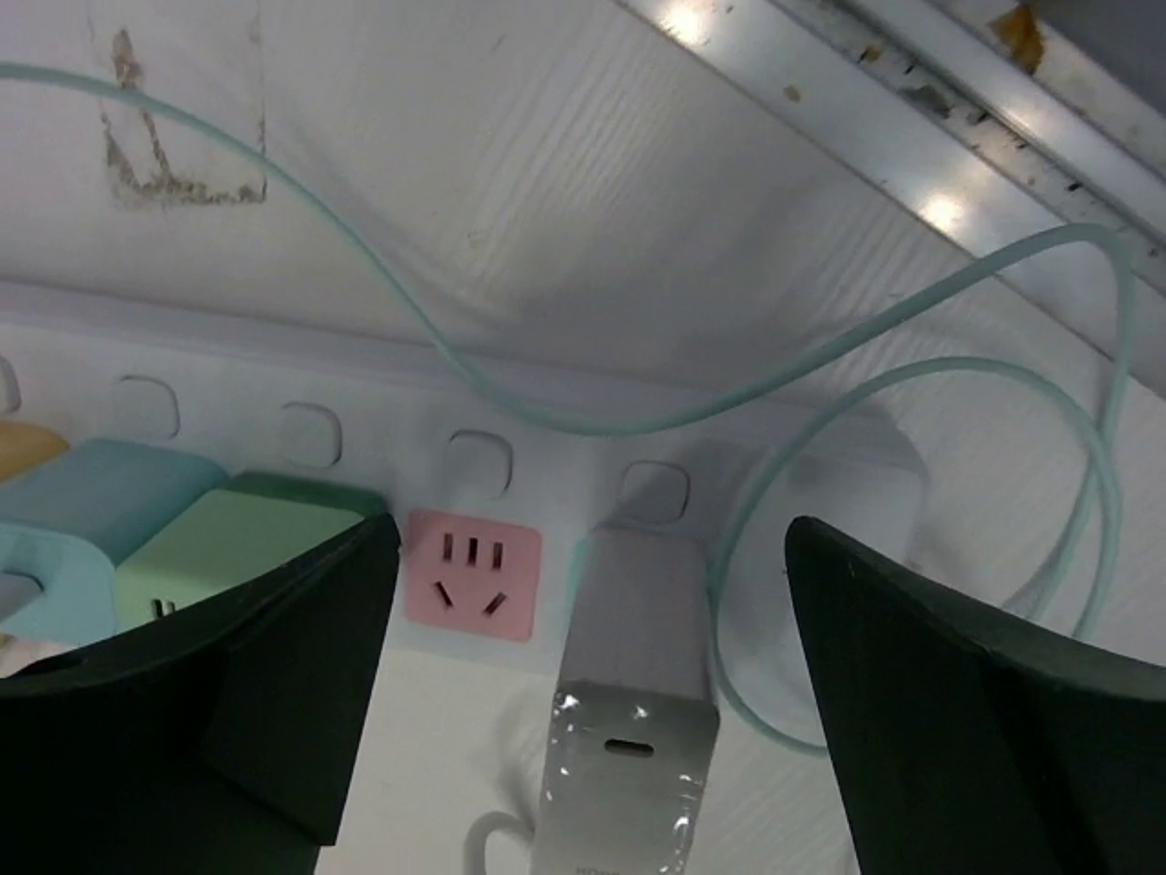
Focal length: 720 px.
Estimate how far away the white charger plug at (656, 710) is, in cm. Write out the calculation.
True span ≈ 2.8 cm
Opposite edges: (553, 697), (718, 719)
Span in pixels = √((718 - 553)² + (719 - 697)²) = 166 px
Distance from the camera = focal length · true span / span in pixels = 720 · 2.8 / 166 = 12.1 cm
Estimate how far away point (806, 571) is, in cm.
13.6
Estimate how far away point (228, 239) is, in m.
0.19
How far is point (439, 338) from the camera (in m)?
0.18
